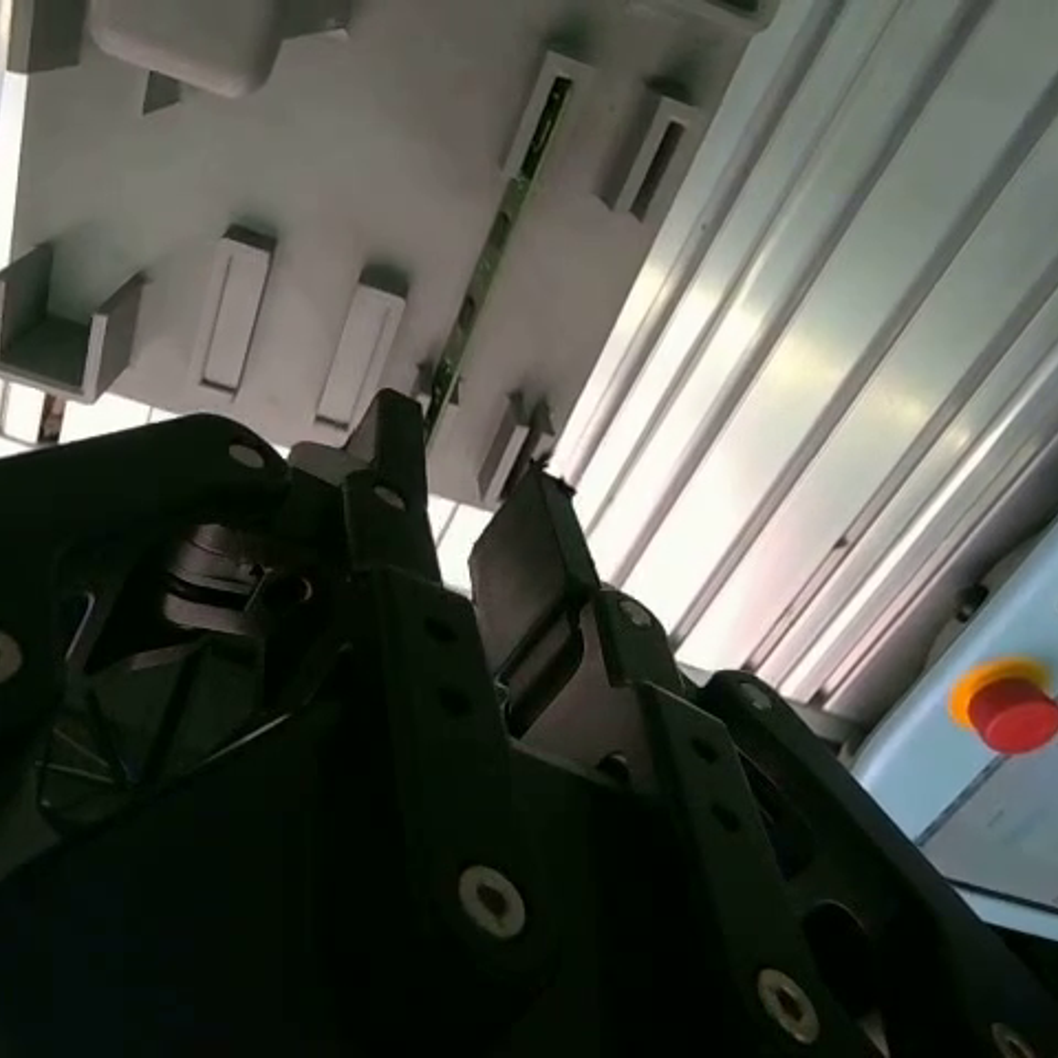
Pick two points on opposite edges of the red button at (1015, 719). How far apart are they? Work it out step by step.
Physical size: about 2.9 cm
Opposite edges: (1015, 679), (1015, 752)
Size in pixels = 752 - 679 = 73 px
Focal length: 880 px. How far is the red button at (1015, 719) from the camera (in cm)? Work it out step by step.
Distance = focal length * physical size / size in pixels = 880 * 2.9 / 73 = 35.0 cm
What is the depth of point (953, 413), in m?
0.328
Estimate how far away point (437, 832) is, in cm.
6.6
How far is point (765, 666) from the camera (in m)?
0.395
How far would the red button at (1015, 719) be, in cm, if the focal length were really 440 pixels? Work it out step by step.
Distance = focal length * physical size / size in pixels = 440 * 2.9 / 73 = 17.5 cm
